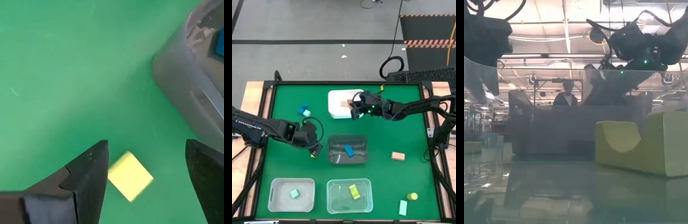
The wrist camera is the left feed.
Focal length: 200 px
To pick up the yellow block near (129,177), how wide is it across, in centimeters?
Approximately 3.5 cm
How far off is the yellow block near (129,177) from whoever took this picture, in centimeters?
Approximately 17.7 cm
